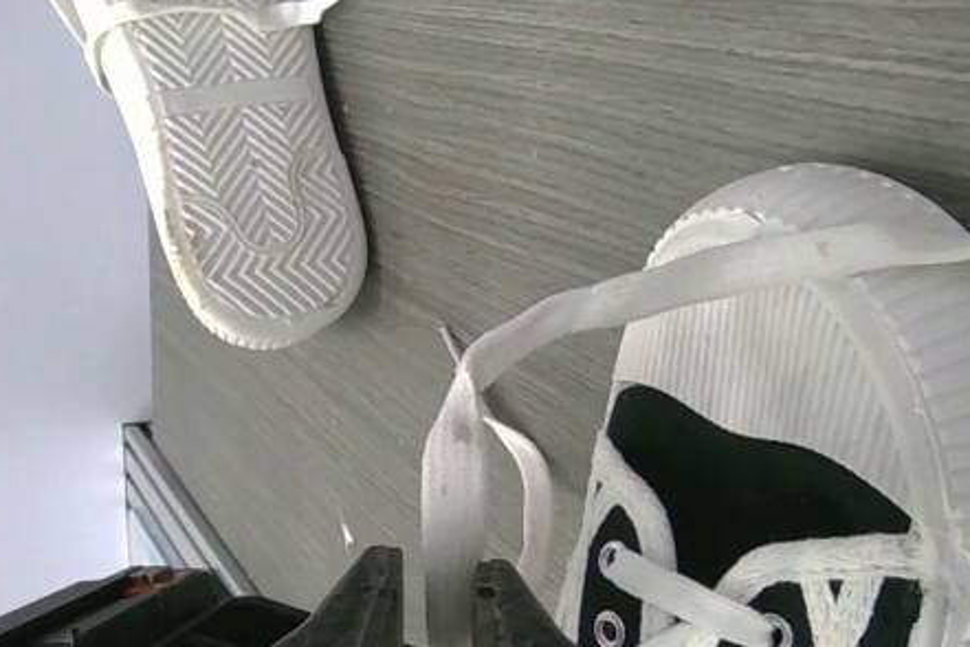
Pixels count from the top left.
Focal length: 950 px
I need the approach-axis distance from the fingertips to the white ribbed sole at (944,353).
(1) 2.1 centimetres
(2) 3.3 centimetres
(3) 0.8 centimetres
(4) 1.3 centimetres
2
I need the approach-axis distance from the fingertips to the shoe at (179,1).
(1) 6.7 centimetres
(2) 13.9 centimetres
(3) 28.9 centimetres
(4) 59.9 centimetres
3
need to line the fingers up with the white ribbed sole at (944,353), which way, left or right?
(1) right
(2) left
1
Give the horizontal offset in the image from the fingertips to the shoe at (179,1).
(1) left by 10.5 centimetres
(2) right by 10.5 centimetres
1
